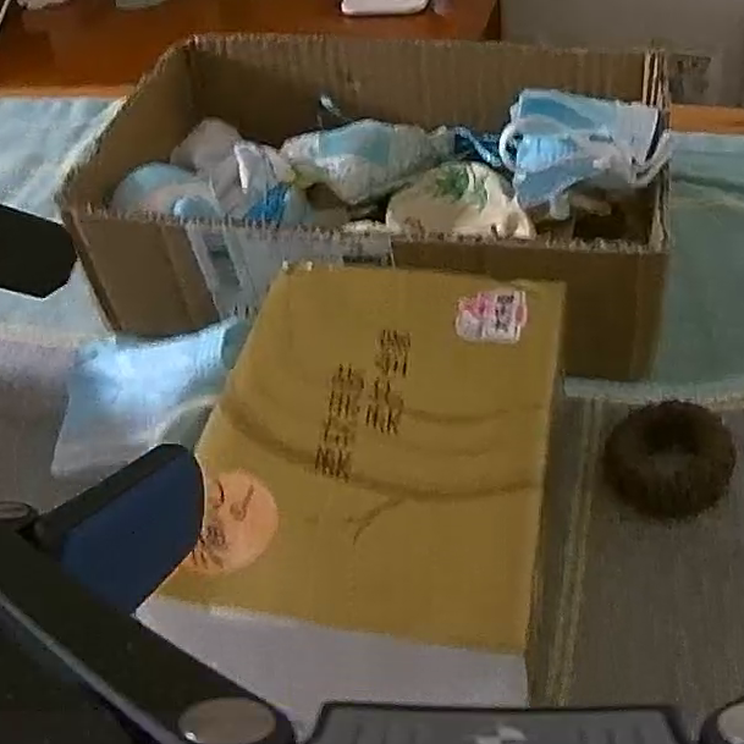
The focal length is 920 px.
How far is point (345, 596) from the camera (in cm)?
19.7
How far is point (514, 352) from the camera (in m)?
0.261
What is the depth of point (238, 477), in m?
0.223
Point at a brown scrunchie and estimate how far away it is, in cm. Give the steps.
Location: (668, 456)
Endpoints: (607, 438), (731, 479)
Apparent span = √((731 − 607)² + (479 − 438)²) = 131 px
Real span ≈ 4.3 cm
Depth = focal length × real span / apparent span = 920 × 4.3 / 131 = 30.2 cm
